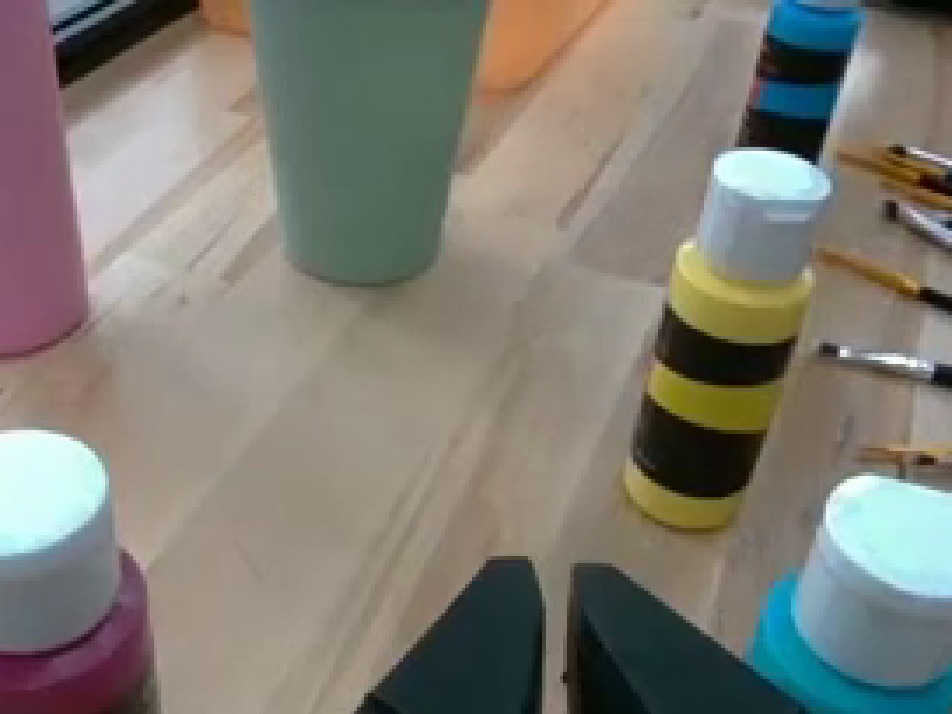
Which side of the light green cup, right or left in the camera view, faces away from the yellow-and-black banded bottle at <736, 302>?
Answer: left
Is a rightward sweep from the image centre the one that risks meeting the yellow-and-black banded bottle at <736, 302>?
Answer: yes
